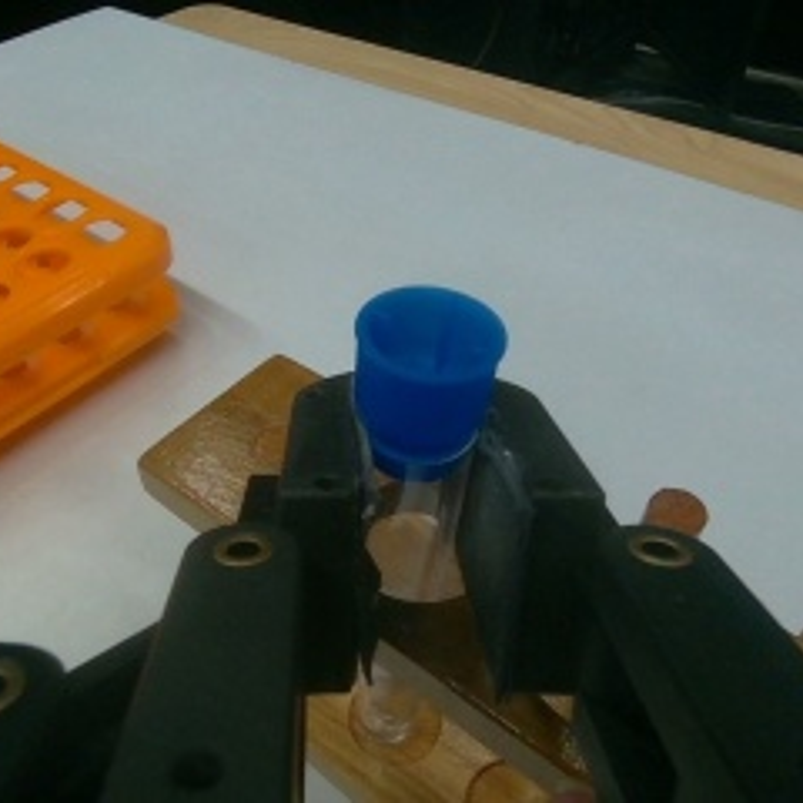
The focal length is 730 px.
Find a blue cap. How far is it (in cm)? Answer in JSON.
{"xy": [429, 329], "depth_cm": 7.2}
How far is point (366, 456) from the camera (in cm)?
7.8
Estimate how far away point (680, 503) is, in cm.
11.1
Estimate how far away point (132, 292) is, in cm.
23.6
